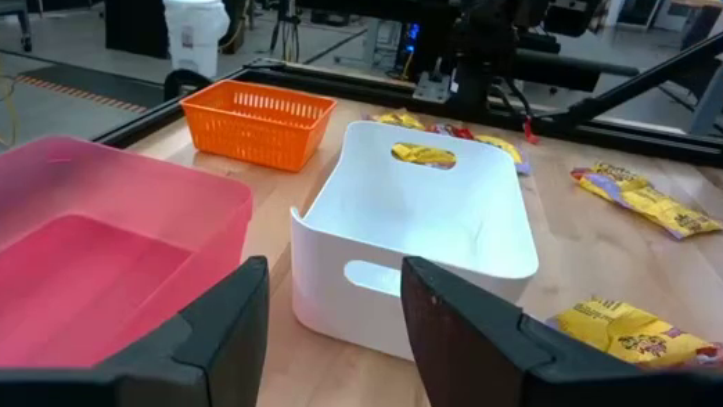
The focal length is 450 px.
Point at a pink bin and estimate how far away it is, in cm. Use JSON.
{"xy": [25, 263], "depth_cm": 32.1}
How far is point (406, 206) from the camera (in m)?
0.421
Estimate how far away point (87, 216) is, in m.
0.376
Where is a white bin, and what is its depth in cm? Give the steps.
Location: (198, 21)
Endpoints: (168, 32), (222, 36)
Size in the image = √((222 - 168)² + (36 - 32)²) = 54 px
Real size ≈ 44.1 cm
Distance from the camera = focal length × real size / size in the image = 450 × 44.1 / 54 = 367.5 cm
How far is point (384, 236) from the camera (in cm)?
38.6
